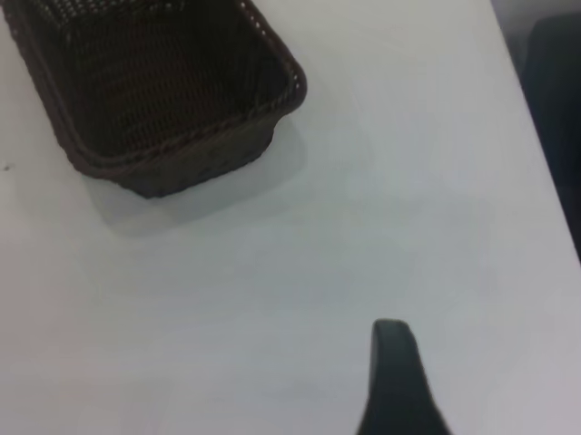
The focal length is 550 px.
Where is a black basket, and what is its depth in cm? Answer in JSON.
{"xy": [155, 91], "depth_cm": 55.0}
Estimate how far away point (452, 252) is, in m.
0.495
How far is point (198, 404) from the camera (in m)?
0.415
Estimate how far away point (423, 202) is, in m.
0.521
